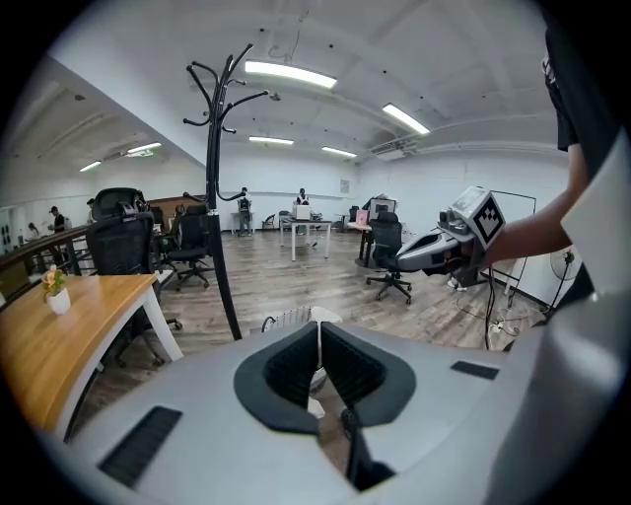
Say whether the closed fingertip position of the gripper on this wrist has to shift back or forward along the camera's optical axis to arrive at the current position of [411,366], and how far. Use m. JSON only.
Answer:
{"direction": "back", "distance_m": 0.061}

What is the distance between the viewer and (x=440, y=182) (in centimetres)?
292.3

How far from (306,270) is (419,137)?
4.415m

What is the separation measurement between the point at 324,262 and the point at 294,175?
3977 millimetres

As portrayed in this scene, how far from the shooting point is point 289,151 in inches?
185.28

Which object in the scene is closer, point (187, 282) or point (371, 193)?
point (187, 282)

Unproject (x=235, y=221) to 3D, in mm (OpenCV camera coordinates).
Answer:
(-2879, -1106, 4872)

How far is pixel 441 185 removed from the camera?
2914 millimetres

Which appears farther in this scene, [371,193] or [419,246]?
[371,193]

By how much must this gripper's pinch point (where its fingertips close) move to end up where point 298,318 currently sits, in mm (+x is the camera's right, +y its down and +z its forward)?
(-115, 355, 758)

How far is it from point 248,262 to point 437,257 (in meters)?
2.711

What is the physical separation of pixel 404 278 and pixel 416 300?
0.622 m

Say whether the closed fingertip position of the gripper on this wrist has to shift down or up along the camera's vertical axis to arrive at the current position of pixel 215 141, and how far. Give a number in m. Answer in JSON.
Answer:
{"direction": "up", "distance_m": 0.491}

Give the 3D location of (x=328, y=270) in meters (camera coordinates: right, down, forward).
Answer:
(0.216, 0.304, 2.404)

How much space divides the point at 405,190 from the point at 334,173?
9.491ft

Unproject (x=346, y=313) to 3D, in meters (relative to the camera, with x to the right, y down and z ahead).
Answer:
(0.314, 0.619, 1.423)

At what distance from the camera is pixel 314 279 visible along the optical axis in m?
2.078

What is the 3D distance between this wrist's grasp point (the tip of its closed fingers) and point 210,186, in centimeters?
63.8

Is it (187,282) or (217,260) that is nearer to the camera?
(217,260)

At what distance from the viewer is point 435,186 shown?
306.9cm

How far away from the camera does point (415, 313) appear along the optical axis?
138.2 cm

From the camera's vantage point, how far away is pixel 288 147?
14.837 ft

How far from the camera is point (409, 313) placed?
139.2 centimetres

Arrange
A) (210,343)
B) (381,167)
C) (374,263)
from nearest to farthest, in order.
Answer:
(210,343) < (374,263) < (381,167)

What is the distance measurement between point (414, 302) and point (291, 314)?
61.59 inches

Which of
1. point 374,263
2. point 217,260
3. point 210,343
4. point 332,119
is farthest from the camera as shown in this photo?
point 332,119

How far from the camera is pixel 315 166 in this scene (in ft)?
17.124
